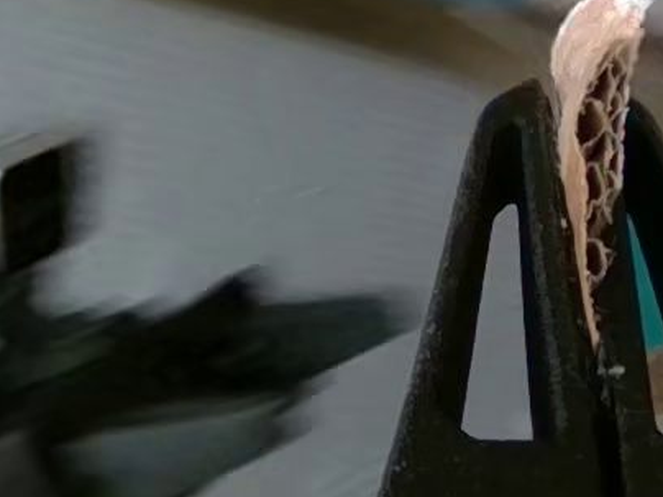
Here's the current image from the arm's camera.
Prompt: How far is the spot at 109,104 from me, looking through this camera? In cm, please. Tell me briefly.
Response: The depth of the spot at 109,104 is 73.3 cm.

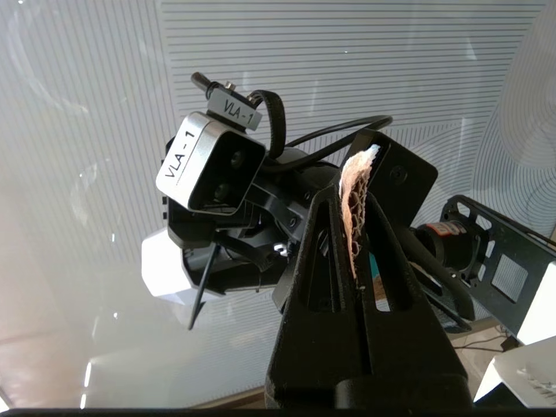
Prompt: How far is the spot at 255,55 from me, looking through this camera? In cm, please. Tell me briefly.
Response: The depth of the spot at 255,55 is 65.6 cm.

